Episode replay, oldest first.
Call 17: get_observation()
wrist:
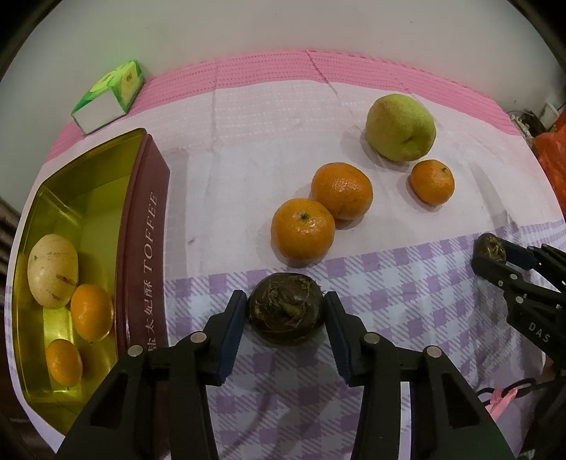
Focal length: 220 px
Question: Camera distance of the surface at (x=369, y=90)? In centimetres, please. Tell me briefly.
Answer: 24.2cm or so.

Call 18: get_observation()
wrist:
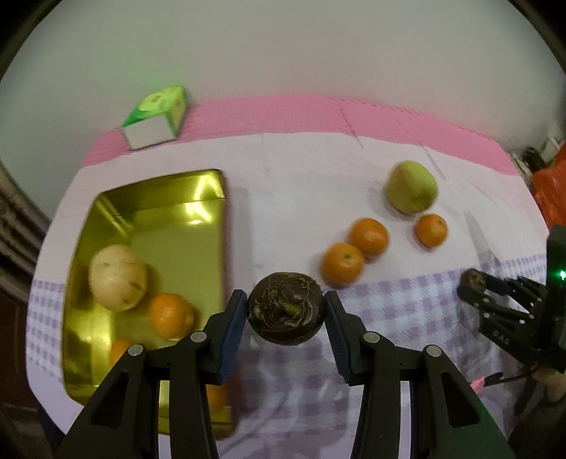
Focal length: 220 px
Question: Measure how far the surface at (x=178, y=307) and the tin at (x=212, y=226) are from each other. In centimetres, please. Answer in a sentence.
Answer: That's roughly 10.1cm.

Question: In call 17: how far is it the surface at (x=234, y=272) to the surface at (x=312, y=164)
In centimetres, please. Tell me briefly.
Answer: Straight line: 10.8cm.

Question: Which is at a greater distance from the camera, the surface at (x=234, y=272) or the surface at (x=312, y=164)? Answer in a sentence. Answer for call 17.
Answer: The surface at (x=312, y=164) sits farther back.

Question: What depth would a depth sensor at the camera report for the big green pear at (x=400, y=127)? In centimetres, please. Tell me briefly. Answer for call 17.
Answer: 13.7cm, roughly.

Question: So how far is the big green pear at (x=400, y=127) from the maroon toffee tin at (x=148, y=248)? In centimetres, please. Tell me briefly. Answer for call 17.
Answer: 20.2cm

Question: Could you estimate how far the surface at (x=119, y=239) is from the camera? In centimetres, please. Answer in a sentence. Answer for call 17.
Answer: The depth is 9.3cm.

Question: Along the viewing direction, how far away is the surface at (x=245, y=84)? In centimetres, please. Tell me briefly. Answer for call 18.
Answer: Maybe 35.8cm.

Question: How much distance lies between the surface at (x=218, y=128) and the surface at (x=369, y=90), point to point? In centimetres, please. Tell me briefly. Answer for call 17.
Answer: 21.9cm

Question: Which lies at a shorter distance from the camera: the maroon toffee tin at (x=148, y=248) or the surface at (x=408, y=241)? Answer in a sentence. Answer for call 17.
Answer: Pretty sure it's the maroon toffee tin at (x=148, y=248).

